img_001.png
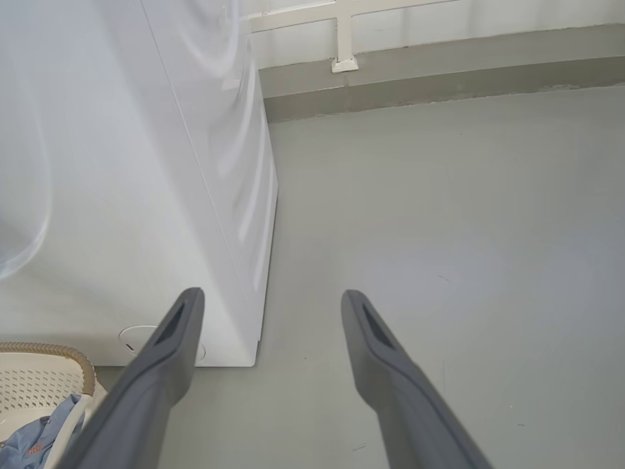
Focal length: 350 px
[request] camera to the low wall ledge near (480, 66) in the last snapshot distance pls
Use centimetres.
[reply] about 84.3 centimetres
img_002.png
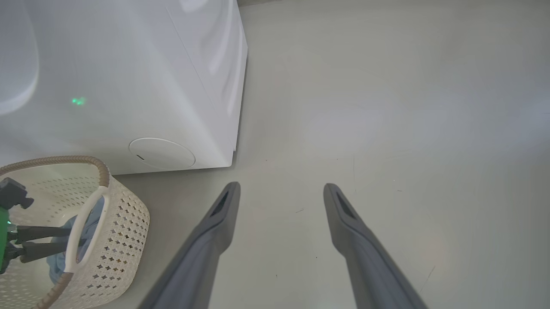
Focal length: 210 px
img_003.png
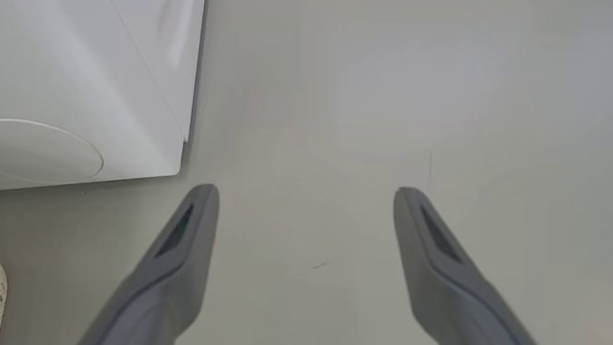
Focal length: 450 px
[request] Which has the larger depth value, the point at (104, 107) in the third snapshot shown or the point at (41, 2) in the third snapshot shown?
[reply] the point at (104, 107) in the third snapshot shown
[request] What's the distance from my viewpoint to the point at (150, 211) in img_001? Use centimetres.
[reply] about 24.2 centimetres
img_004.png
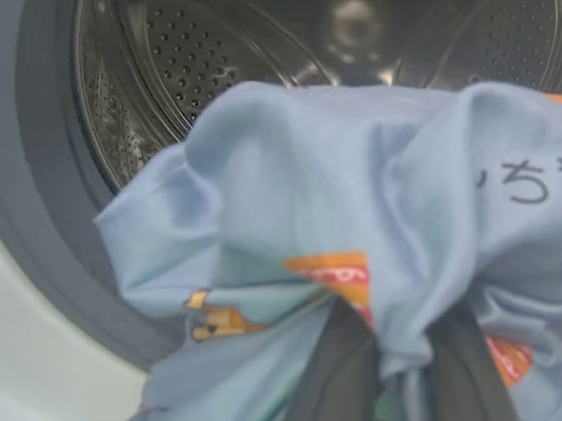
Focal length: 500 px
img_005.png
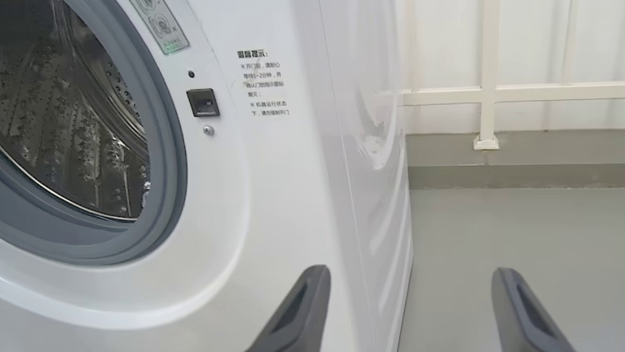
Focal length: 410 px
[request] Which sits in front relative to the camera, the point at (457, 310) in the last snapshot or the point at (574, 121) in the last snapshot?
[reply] the point at (457, 310) in the last snapshot
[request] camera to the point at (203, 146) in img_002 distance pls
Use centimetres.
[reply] about 33.4 centimetres
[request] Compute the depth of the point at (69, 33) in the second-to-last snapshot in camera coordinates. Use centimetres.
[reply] about 23.8 centimetres
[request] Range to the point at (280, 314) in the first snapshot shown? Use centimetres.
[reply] about 49.7 centimetres
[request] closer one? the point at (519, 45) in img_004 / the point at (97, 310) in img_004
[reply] the point at (97, 310) in img_004
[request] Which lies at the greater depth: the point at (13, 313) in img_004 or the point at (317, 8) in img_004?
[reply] the point at (317, 8) in img_004
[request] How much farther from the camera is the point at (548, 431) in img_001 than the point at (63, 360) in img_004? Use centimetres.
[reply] 8.8 centimetres
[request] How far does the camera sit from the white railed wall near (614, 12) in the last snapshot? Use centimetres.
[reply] about 81.9 centimetres
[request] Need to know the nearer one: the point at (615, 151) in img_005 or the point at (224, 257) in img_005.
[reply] the point at (224, 257) in img_005
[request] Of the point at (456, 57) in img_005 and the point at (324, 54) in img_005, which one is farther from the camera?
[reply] the point at (456, 57) in img_005
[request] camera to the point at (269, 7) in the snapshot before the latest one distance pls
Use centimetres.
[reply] about 43.8 centimetres
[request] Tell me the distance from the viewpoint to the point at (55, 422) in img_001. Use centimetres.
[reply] about 37.0 centimetres
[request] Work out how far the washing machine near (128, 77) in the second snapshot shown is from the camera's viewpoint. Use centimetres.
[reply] about 22.0 centimetres
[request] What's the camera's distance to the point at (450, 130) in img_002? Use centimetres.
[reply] about 37.8 centimetres
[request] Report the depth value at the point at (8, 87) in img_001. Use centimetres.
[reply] about 19.1 centimetres
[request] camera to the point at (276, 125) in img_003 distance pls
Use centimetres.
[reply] about 42.8 centimetres
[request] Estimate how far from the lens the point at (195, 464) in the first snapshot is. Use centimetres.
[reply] about 36.9 centimetres
